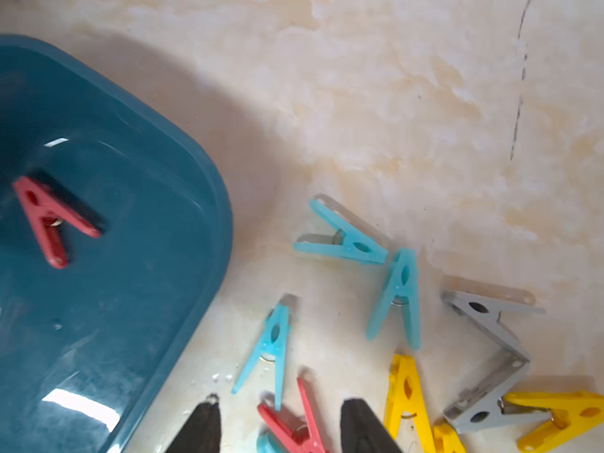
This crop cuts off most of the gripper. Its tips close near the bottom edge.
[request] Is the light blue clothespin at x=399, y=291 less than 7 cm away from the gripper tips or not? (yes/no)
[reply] No
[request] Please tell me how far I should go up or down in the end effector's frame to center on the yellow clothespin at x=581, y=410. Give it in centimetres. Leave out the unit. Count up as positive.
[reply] -6.2
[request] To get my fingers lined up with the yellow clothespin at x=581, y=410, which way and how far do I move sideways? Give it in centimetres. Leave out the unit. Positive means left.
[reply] -16.7
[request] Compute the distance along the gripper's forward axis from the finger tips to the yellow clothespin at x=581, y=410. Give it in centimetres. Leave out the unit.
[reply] 5.6
